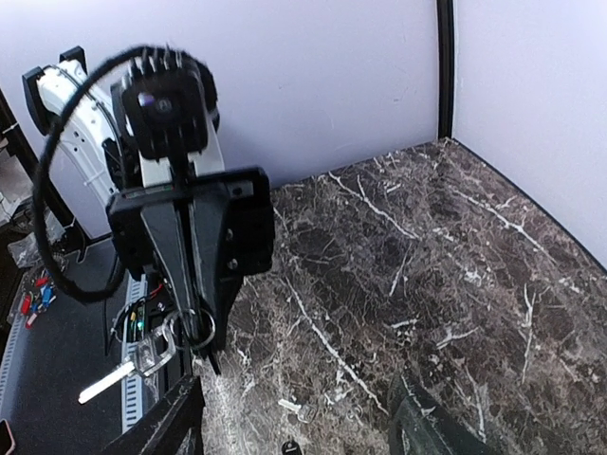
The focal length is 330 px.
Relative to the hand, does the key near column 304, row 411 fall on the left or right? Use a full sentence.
The key near column 304, row 411 is positioned to the gripper's right.

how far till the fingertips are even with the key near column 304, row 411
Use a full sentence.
Looking down the gripper's axis, the fingertips are behind the key near column 304, row 411 by 17.1 cm.

